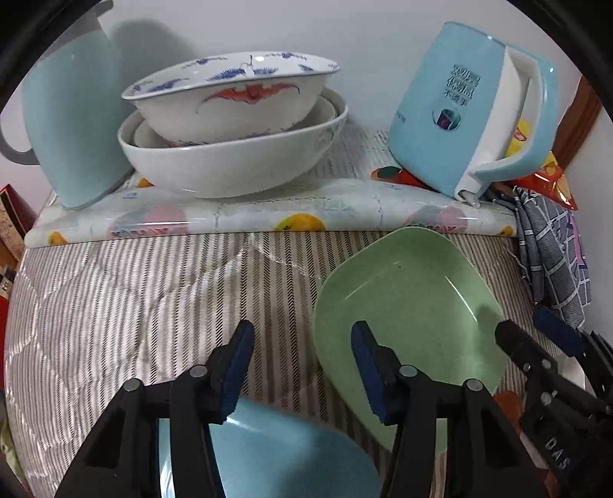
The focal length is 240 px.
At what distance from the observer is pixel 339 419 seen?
0.123 meters

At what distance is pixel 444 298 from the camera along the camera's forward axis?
17.0cm

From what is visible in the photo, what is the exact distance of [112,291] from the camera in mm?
141

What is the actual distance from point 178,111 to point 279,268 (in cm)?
12.7

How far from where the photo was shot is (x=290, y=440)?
9.0 cm

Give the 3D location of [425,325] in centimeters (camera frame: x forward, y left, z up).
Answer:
(15.8, -9.4, -4.5)

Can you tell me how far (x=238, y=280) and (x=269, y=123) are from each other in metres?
0.107

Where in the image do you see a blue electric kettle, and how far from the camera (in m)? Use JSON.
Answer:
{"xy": [471, 107], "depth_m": 0.137}

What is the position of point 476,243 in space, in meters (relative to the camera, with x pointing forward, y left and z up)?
(0.207, -0.192, 0.025)

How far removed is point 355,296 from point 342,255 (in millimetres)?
35

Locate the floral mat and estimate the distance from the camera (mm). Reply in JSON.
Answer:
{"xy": [245, 215], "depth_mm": 163}

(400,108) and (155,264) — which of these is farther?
(400,108)

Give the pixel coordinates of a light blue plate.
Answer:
[287, 456]

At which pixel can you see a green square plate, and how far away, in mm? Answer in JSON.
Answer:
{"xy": [406, 302], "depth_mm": 165}

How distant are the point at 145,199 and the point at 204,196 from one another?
0.068 meters

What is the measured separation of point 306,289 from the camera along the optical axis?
0.532ft

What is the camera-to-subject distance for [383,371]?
0.254ft

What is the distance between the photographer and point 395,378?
7.3 cm

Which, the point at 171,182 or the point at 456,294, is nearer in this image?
the point at 171,182

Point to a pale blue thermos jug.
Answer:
[72,123]

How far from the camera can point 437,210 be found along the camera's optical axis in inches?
7.16

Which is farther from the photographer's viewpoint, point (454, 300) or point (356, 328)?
point (454, 300)
